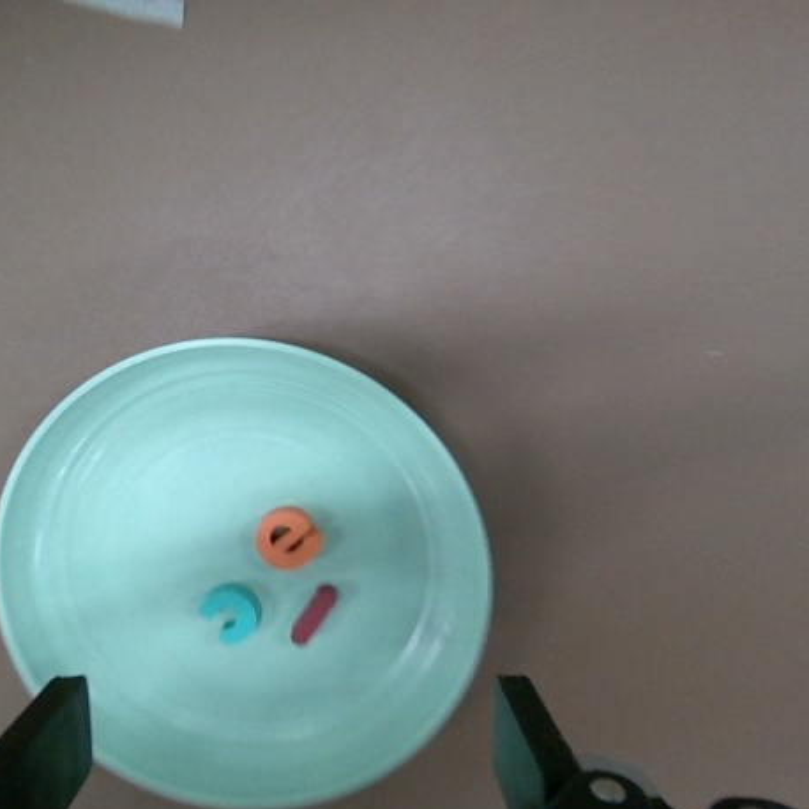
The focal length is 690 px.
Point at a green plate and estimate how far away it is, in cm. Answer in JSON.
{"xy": [138, 495], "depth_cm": 27.9}
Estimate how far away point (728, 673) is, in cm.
29.5
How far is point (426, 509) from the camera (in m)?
0.270
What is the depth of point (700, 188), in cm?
25.8
